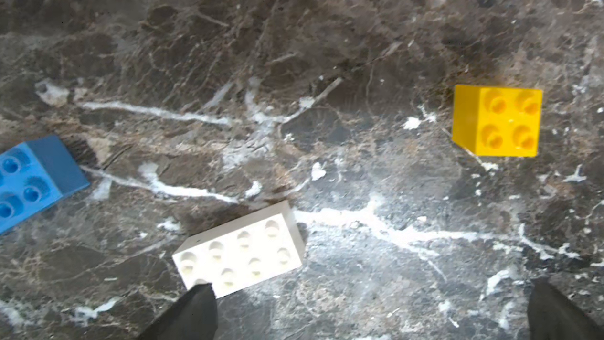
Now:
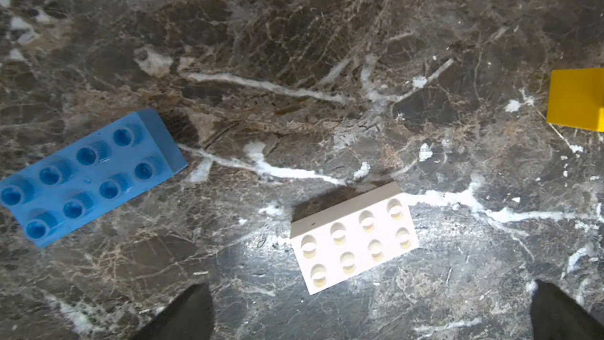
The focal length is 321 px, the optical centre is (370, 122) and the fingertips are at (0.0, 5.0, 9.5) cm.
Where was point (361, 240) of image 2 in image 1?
[240, 258]
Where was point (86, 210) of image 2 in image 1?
out of view
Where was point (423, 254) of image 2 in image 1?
[322, 270]
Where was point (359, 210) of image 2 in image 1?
[237, 230]
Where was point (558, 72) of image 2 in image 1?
[460, 87]
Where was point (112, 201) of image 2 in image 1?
[9, 219]
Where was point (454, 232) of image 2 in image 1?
[355, 250]
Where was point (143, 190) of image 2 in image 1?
[36, 209]
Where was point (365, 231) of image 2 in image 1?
[243, 250]
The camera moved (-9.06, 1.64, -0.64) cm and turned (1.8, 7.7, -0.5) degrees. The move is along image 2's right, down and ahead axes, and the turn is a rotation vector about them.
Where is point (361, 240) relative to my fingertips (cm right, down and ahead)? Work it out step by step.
Match in image 1: (240, 258)
Lens distortion: small
With the camera's turn undone = (240, 258) rotated by (-1.8, -7.7, 0.5) degrees = (183, 278)
Shift in x = 183 - 361 = -178 px
Pixels from centre = 183 - 370 = -187 px
Depth = (focal length * move right - pixels from centre * move ahead) / shift = (321 * (-9.06) - (-187) * (-0.64)) / (-178) = (-2908.26 - 119.68) / (-178) = -3027.94 / (-178) = 17.0 cm
Right of the camera ≈ -0.5 cm
Down from the camera ≈ 5.8 cm
Offset = (right, down, depth) - fingertips = (-0.5, 5.8, 17.0) - (0.0, 5.0, 9.5) = (-0.5, 0.8, 7.5) cm
Between the fingers? no
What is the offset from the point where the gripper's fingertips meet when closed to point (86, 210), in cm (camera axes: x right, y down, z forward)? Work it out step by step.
Match in image 1: out of view, so can't triangulate
Estimated depth ≈ 14.1 cm
Right of the camera ≈ -12.5 cm
Down from the camera ≈ 3.6 cm
Offset = (right, down, depth) - fingertips = (-12.5, 3.6, 14.1) - (0.0, 5.0, 9.5) = (-12.5, -1.4, 4.6) cm
Between the fingers? no
